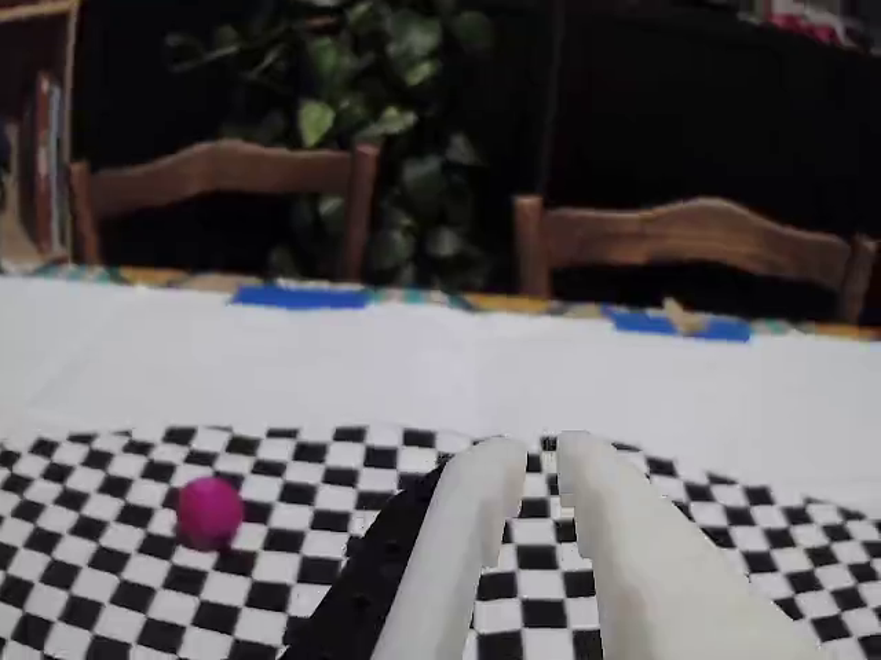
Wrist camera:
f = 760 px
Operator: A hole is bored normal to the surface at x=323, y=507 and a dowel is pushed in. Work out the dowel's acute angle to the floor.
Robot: about 87 deg
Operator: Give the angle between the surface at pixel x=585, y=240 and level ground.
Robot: about 81 deg
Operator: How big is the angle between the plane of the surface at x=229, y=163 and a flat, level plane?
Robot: about 89 deg
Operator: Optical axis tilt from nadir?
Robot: about 65 deg
